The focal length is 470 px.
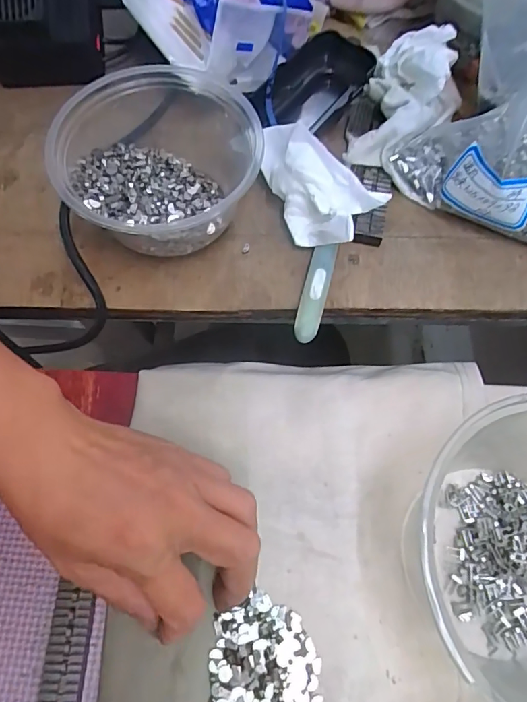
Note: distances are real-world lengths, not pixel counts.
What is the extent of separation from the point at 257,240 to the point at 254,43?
122 millimetres

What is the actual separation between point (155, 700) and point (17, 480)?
12.9 centimetres

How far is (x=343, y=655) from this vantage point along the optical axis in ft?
0.768

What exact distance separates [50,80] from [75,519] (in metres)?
0.306

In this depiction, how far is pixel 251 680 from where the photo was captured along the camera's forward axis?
22.7 cm

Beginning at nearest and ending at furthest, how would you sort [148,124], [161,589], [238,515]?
[161,589], [238,515], [148,124]

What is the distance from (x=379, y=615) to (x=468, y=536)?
0.067 m

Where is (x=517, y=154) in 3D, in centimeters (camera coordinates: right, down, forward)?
(14.9, -11.5, 27.2)

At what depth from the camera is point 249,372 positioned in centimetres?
30.3

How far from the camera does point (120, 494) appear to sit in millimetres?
199

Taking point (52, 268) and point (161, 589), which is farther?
point (52, 268)

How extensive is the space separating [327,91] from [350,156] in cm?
8.2

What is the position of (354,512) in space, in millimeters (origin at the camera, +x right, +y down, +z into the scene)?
(52, 92, 265)

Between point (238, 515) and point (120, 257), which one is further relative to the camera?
point (120, 257)

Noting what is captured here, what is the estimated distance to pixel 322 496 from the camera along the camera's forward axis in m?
0.264

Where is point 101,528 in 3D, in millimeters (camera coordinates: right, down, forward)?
(-67, 73, 191)

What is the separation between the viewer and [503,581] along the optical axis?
0.254 metres

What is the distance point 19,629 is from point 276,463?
0.516 ft

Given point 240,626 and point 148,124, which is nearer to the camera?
point 240,626

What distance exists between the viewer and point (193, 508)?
0.212m

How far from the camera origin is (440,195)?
293mm

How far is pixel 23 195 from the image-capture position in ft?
1.013

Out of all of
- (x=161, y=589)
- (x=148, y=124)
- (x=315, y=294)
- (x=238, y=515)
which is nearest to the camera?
(x=161, y=589)
